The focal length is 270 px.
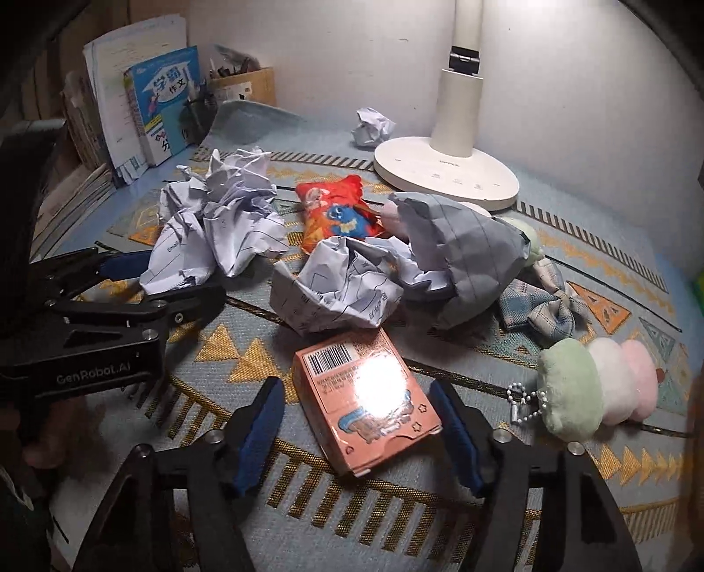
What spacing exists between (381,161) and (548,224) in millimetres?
172

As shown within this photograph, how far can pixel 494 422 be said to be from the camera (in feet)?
0.355

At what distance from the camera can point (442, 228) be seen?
0.093m

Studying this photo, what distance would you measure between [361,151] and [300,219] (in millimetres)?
151

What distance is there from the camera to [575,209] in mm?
228

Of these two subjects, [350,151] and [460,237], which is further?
[350,151]

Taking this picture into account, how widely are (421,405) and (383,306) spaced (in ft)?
0.137

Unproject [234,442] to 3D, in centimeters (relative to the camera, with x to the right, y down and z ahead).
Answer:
(-3.7, 4.0, 7.1)

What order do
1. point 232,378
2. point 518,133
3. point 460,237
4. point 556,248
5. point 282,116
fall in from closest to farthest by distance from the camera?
point 460,237 < point 232,378 < point 556,248 < point 518,133 < point 282,116

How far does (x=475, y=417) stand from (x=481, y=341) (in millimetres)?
61

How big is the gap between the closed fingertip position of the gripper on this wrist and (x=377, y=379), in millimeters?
32

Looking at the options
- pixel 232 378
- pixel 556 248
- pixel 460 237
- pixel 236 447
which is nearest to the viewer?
pixel 236 447

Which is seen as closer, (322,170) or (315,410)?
(315,410)

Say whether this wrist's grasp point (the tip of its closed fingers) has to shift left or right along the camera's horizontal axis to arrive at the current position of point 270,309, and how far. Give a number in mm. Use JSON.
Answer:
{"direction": "left", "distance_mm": 48}

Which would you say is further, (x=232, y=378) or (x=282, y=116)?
(x=282, y=116)

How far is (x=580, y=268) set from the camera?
17.0 centimetres

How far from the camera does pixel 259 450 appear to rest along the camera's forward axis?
80mm

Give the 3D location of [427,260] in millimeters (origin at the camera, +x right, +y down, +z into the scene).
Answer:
(31, -22, 111)

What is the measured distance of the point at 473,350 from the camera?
0.131m

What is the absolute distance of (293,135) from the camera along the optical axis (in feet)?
1.035

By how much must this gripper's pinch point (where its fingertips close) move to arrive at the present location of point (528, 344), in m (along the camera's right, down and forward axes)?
(0.098, -0.018, 0.003)

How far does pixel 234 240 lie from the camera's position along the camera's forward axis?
0.473ft

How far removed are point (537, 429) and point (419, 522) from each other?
7.2 centimetres

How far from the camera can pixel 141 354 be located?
0.249ft

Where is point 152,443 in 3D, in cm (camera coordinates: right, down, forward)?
(-10.4, 6.7, 9.8)

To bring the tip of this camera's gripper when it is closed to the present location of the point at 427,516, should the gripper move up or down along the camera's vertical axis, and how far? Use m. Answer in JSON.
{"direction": "down", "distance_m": 0.047}

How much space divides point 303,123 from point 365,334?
0.357m
